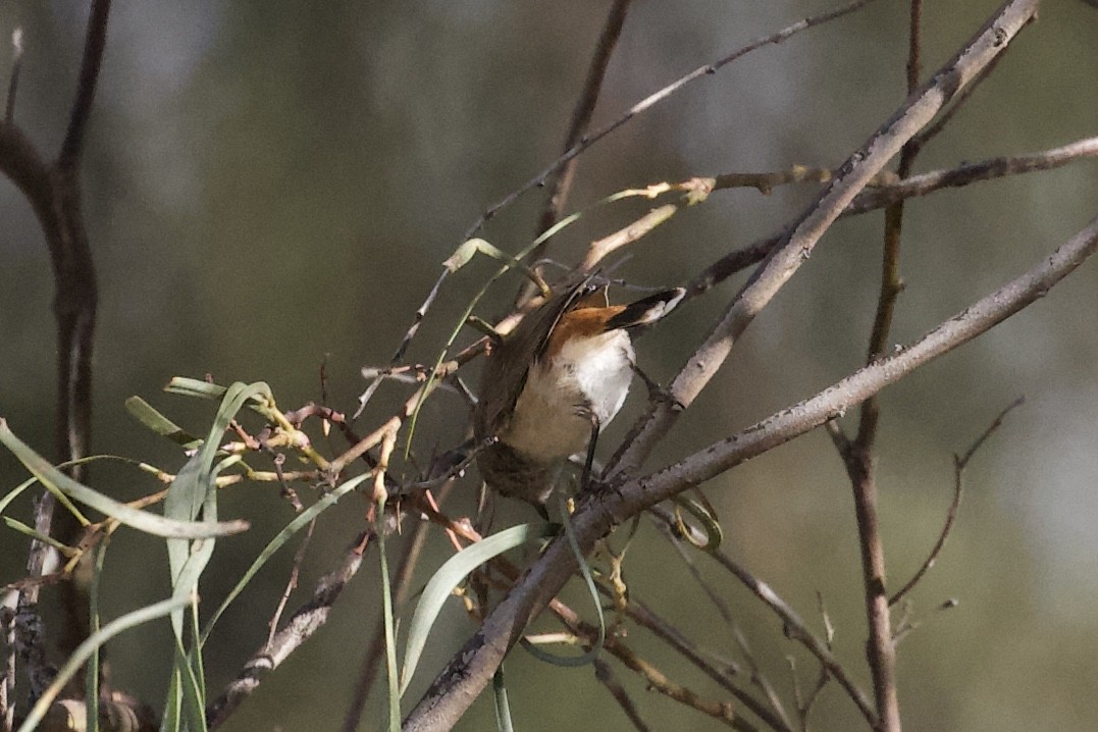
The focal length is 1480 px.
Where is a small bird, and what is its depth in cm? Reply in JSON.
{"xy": [557, 385], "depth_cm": 44.5}
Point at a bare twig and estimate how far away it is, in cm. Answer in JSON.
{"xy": [954, 504], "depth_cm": 50.3}
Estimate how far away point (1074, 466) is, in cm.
63.4
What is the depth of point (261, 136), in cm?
59.0
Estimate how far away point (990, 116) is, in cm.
62.2
